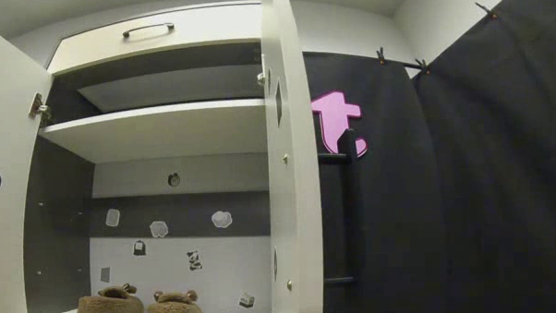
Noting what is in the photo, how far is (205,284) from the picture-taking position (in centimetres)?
63.1

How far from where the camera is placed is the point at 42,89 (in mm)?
482

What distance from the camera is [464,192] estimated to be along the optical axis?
83.7 centimetres

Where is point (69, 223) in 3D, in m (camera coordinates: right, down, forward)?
(-0.506, 0.161, 0.565)

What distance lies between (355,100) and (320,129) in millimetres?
211

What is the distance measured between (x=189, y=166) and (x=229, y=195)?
0.465 feet

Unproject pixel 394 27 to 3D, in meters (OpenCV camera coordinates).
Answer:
(0.888, -1.144, 1.878)

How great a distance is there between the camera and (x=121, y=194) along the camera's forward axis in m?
0.71

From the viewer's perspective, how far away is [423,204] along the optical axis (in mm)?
888

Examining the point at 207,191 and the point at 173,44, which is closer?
the point at 173,44

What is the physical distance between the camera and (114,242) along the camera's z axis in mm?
655

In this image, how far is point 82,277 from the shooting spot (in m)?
0.57

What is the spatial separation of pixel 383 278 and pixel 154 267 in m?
0.67

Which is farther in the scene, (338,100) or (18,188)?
(338,100)

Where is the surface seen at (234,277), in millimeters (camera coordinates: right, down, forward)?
(-102, 330, 645)

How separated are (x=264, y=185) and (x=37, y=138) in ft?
1.85

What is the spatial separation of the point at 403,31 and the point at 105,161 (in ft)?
6.96

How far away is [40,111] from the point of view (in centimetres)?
47.0

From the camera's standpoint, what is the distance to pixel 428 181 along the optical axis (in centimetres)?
92.3

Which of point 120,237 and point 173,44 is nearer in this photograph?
point 173,44

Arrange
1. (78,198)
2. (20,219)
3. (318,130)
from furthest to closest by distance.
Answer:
(318,130), (78,198), (20,219)

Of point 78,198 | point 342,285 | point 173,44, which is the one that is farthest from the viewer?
point 342,285

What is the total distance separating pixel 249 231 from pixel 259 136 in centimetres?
26.3
